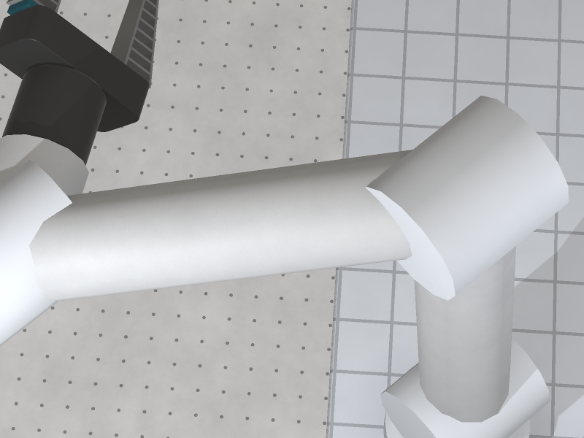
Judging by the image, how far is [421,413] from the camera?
1.467 m

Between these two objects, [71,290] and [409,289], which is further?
[409,289]

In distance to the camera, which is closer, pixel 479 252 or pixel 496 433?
pixel 479 252

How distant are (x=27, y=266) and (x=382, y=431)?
1.424ft

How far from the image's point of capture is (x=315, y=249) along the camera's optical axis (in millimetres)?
1227

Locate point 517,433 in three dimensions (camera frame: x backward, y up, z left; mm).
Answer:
(-1567, -162, -171)

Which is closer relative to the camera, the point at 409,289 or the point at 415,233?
the point at 415,233

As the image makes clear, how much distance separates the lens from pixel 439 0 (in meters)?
1.739

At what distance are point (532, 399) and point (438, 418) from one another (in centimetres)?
7.5

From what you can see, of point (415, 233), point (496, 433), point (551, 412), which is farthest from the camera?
point (551, 412)

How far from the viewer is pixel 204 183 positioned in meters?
1.252

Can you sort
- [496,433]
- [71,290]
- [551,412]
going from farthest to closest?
[551,412] > [496,433] > [71,290]

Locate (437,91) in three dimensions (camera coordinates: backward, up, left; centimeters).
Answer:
(-170.9, 10.5, -12.0)

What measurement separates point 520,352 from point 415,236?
0.313 metres

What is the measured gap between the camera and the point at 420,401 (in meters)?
1.471

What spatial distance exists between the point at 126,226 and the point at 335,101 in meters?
1.158

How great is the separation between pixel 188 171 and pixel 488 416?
37.04 inches

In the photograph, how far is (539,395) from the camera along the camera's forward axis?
4.902 feet

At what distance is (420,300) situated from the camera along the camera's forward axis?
1.331 m

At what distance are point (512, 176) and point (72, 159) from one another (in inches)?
11.43

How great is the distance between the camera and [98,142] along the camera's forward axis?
7.767ft

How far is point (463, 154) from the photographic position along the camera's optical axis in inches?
47.11

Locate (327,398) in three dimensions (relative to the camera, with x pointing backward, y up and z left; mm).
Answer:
(-2259, -196, -39)
